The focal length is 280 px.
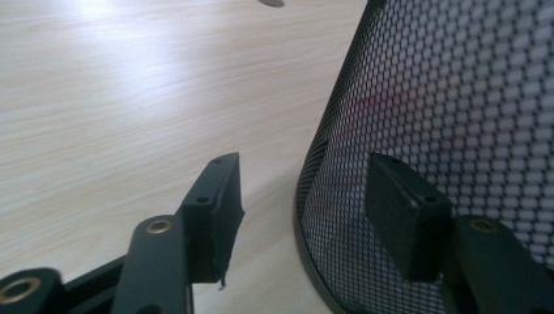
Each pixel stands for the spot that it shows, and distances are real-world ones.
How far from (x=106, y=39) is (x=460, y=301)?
35.2cm

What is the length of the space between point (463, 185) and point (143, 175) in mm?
193

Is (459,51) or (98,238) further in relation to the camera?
(98,238)

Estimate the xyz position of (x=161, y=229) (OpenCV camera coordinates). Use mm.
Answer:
(-27, 17, 67)

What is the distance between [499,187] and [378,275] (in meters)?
0.073

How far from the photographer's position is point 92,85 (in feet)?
0.807

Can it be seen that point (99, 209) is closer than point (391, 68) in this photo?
No

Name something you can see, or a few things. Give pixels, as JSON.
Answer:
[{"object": "black mesh wastebasket", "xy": [459, 98]}]

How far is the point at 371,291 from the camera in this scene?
5.83 inches

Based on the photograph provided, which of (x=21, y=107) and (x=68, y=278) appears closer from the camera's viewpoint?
(x=68, y=278)

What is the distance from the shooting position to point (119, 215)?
0.182 m

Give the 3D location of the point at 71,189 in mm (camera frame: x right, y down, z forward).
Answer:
(-135, 21, 184)

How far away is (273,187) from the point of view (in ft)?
0.746

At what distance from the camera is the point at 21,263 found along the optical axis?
15.3 centimetres

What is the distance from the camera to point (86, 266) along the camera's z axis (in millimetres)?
160

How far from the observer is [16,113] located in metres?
0.209

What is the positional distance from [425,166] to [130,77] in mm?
262

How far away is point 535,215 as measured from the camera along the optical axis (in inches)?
3.36
